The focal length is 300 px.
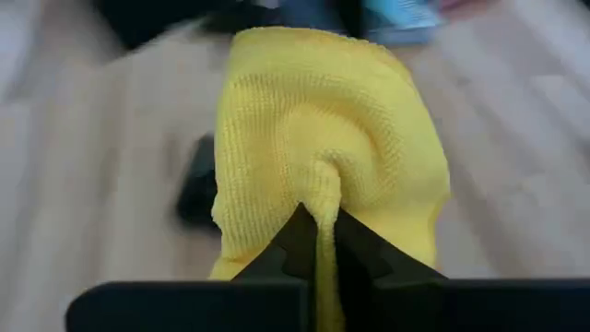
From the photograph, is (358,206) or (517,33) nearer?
(358,206)

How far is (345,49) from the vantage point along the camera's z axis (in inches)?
3.87

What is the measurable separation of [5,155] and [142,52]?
13.1 cm

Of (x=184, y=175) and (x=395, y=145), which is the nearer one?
(x=395, y=145)

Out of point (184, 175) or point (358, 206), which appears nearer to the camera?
point (358, 206)

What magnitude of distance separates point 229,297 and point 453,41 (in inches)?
15.16

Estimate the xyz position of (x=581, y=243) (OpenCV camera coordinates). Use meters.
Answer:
(0.211, 0.057, 0.217)

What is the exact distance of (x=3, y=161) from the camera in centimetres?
19.7

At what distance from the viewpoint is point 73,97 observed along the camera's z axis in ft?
0.76

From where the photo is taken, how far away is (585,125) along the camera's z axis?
0.29 m

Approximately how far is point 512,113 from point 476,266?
0.553 feet

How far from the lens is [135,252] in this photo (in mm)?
177

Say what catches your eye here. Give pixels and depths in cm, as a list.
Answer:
- microfiber cloth (323, 138): 9.3 cm

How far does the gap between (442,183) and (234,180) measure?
0.07 m

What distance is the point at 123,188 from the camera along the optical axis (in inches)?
7.76

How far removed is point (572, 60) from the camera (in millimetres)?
340

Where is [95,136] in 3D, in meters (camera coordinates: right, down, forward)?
(-0.145, -0.022, 0.215)

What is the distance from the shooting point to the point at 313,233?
0.08 metres
